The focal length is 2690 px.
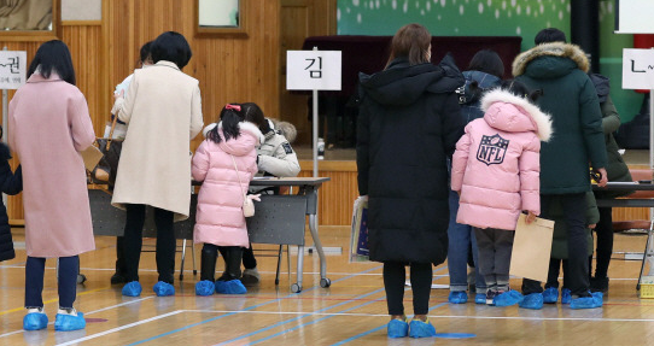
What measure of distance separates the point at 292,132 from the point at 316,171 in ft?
11.7

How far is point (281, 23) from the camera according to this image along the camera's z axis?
95.5 ft

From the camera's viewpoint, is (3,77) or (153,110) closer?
(153,110)

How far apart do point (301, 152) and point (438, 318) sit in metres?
12.3

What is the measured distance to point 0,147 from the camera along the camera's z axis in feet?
42.0

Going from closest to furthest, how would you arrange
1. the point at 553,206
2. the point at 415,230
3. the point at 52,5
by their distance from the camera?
the point at 415,230, the point at 553,206, the point at 52,5

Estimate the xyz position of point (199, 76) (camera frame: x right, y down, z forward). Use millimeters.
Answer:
(-1102, -836, 23291)

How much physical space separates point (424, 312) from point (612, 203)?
306cm

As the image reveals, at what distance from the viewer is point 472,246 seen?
586 inches

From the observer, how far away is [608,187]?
14563 millimetres

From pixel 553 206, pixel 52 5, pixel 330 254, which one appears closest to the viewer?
pixel 553 206

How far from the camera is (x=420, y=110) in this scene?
38.7 ft

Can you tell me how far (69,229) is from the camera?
1242 cm

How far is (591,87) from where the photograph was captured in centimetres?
1367

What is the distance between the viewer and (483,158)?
12942mm

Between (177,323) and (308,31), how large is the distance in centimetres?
1630

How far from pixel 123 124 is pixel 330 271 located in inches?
118

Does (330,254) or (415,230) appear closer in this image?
(415,230)

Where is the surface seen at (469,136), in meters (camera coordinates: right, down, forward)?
(0.70, -0.18, 13.09)

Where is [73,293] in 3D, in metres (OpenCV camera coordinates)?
(-1.20, 0.57, 12.66)

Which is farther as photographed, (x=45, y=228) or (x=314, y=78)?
(x=314, y=78)

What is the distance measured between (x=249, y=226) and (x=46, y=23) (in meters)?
8.38

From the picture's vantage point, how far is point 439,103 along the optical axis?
464 inches
